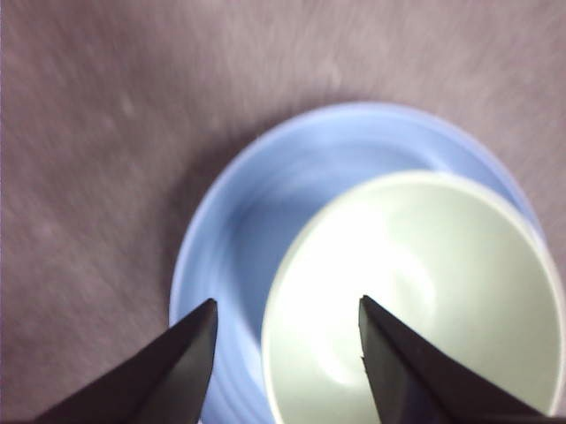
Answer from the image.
- is there a green bowl here
- yep
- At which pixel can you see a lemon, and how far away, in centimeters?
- I can't tell, because I don't see any lemon.
- Pixel (160, 103) or pixel (500, 404), farther from camera?
- Pixel (160, 103) is farther.
- Point to the blue plate, then give the depth in centimeters.
- (230, 257), 19.7cm
- Report the depth value at pixel (214, 218). [centimeters]
- 18.5cm or so.
